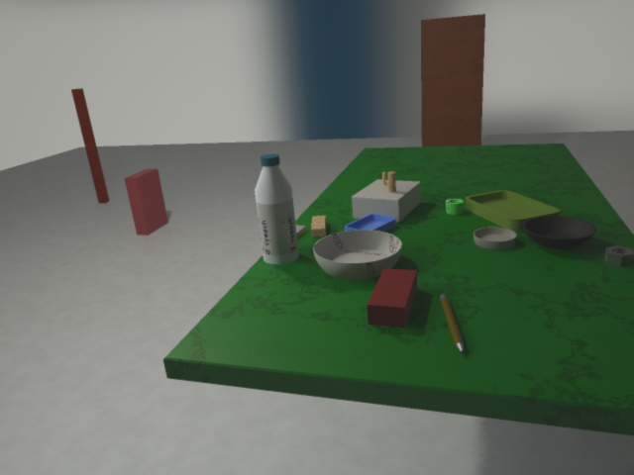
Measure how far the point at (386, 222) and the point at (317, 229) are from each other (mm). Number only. 136
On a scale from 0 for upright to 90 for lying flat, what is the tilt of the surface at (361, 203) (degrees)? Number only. 0
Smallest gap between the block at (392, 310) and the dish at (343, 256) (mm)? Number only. 19
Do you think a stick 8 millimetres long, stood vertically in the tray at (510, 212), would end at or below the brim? yep
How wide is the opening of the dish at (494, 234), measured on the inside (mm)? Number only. 63
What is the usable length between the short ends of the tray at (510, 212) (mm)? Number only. 149
